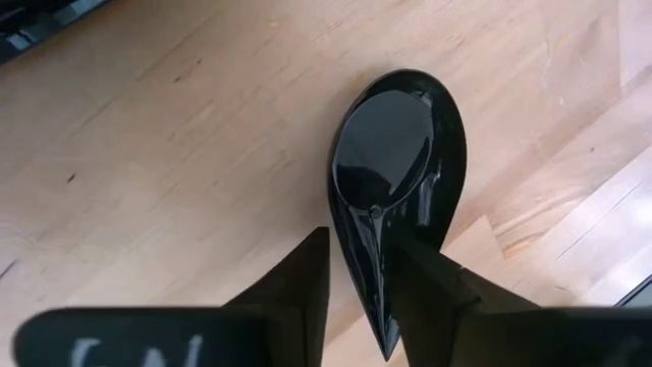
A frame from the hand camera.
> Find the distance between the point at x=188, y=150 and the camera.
80 millimeters.
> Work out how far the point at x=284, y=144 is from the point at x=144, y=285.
56 millimeters.
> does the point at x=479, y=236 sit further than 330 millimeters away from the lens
No.
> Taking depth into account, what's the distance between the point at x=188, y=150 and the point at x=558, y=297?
230 millimeters.
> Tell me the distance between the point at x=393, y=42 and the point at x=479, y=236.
93 millimeters.
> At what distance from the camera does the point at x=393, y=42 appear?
87 millimeters.
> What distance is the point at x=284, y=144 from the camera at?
88 millimeters.
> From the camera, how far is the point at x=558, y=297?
204 millimeters.
